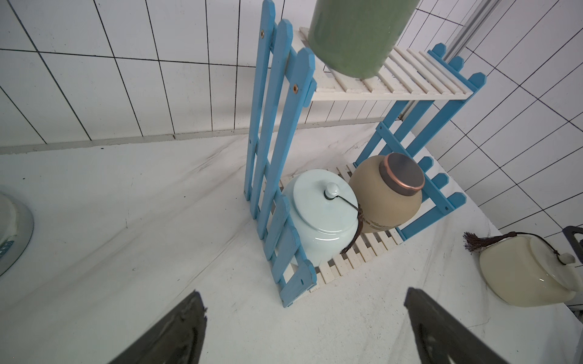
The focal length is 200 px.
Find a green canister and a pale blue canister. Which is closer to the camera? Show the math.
Green canister: at (356, 34), depth ≈ 16.1 cm
Pale blue canister: at (318, 217), depth ≈ 25.8 cm
Depths: 16.1 < 25.8
Closer to the camera: green canister
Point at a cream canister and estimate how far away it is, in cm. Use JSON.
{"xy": [530, 277], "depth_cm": 39.0}
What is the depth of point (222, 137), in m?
0.457
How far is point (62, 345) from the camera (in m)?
0.225
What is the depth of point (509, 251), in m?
0.423
